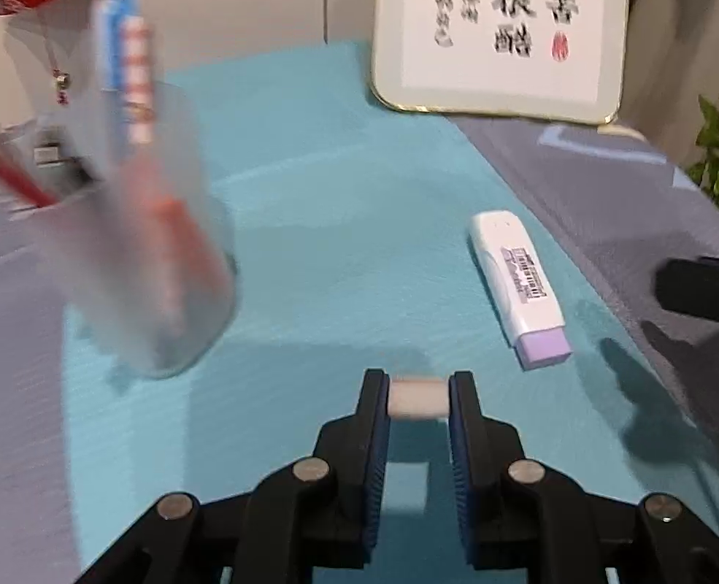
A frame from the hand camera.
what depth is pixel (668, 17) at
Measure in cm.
Close to 57.2 cm.

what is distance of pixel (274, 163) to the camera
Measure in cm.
I'd estimate 25.8 cm.

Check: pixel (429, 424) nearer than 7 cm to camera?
No.

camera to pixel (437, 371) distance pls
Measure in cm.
Somewhere near 17.4 cm.

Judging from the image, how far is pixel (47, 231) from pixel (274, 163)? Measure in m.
Around 0.170 m, point to point.

